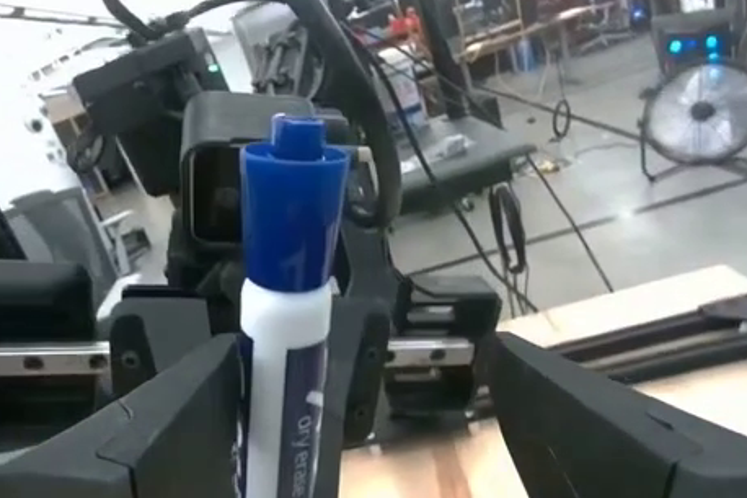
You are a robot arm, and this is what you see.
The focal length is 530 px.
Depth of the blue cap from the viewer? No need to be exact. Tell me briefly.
The camera is 0.09 meters from the blue cap.
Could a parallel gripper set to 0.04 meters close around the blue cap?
yes
